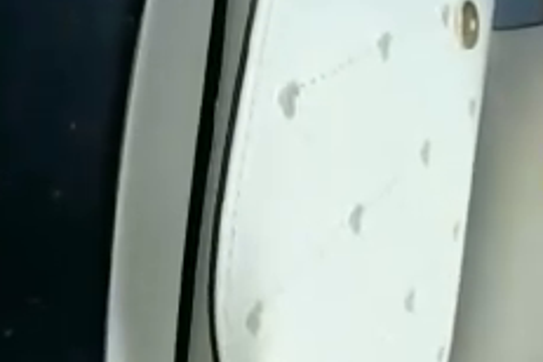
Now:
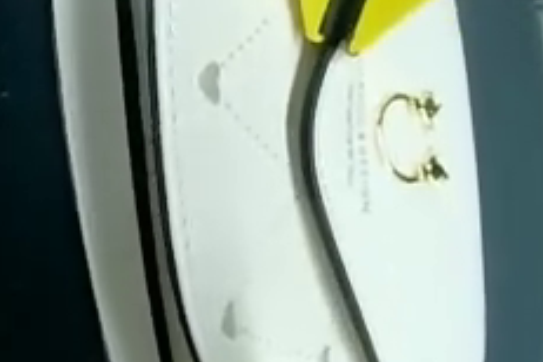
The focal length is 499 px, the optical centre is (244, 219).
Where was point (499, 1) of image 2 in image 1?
hidden
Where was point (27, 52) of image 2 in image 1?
[93, 88]
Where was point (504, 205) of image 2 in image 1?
hidden
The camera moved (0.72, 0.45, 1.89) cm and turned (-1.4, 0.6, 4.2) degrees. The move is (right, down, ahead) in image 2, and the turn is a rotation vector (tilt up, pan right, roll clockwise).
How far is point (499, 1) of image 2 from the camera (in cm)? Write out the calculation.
Same point in image 1: hidden, so can't triangulate
Depth by eye ≈ 35.0 cm
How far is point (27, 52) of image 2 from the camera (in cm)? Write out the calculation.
Same point in image 1: (93, 88)
Lens distortion: too large to triangulate
Depth by eye ≈ 10.4 cm
